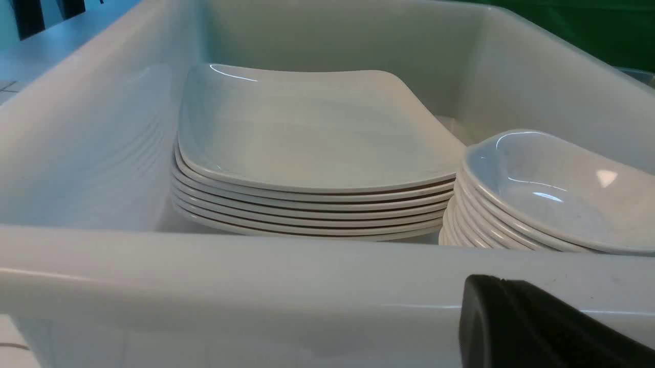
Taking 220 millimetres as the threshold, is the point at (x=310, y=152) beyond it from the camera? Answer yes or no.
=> Yes.
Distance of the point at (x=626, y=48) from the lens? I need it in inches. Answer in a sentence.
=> Seen from the camera, the point at (x=626, y=48) lies at a depth of 22.8 inches.
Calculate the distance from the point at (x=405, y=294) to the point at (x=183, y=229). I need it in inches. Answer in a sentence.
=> distance from the point at (x=405, y=294) to the point at (x=183, y=229) is roughly 9.9 inches
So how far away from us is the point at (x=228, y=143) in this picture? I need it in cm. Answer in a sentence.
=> The range from the camera to the point at (x=228, y=143) is 37.3 centimetres.
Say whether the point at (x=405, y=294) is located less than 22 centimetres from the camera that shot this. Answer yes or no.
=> Yes.
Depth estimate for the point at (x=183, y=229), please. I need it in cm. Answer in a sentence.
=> The point at (x=183, y=229) sits 34.2 centimetres from the camera.
